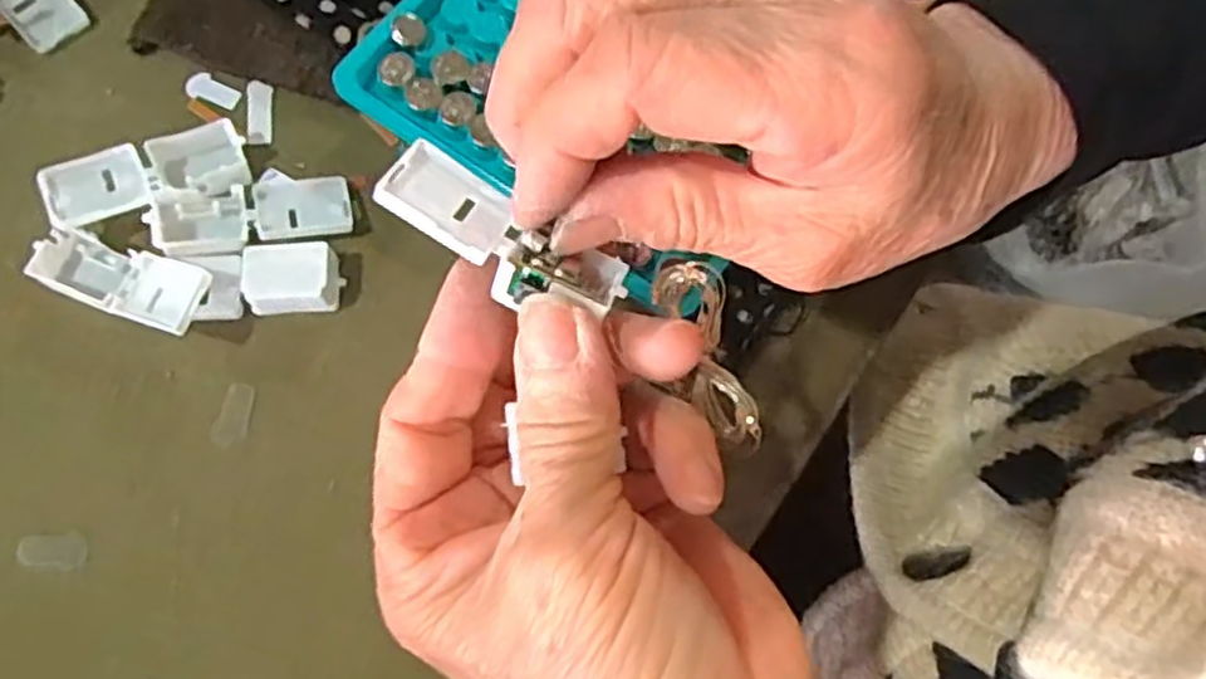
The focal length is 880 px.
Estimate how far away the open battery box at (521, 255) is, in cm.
19.1
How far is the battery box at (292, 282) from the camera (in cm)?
25.6
